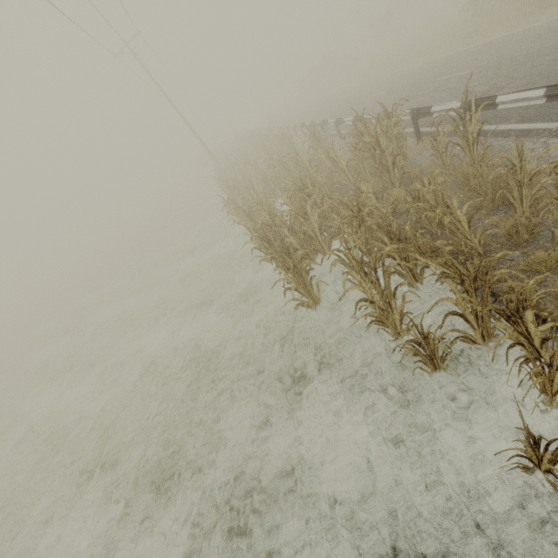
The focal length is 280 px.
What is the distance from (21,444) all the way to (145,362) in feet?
17.7

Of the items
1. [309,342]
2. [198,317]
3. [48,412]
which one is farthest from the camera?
[48,412]

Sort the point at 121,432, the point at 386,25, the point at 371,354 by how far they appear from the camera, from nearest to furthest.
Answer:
the point at 371,354 < the point at 121,432 < the point at 386,25

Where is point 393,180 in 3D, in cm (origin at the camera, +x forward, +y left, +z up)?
(668, -275, 237)

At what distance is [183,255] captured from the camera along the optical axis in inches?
627

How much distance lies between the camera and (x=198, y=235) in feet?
57.1

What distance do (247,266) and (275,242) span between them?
322 cm

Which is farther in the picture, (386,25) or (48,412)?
(386,25)

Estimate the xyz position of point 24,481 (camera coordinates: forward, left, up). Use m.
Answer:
(7.80, 7.10, -5.66)

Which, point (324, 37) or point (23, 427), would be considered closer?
point (23, 427)

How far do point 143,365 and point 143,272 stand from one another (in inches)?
419

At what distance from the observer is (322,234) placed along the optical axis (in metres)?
7.03

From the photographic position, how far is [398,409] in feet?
13.0

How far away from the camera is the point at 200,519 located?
436 cm

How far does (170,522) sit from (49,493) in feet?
15.2

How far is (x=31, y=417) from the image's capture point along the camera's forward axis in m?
10.8

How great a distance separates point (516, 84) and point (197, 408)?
39.2 feet

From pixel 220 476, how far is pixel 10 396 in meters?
15.8

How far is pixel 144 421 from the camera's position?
6.89 metres

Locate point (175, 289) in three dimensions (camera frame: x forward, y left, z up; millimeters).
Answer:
(12609, 4669, -453)

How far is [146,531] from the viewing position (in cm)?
470

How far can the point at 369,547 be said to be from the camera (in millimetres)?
3096

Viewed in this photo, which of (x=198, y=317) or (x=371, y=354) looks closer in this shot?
(x=371, y=354)
